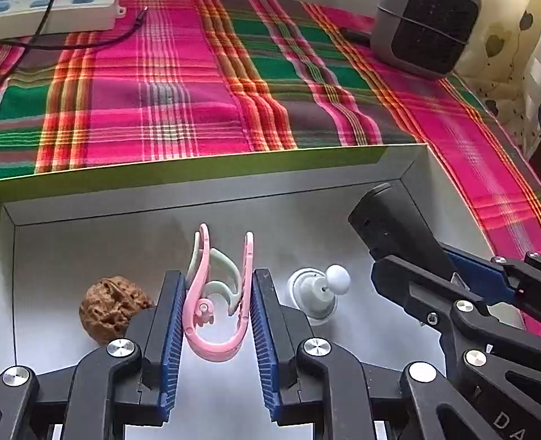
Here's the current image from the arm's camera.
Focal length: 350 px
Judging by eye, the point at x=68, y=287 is 13.0 cm from the camera.
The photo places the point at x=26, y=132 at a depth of 16.4 cm.
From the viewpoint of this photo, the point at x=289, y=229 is 18.1 cm away.
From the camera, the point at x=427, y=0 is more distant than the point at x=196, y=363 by 14.3 cm.
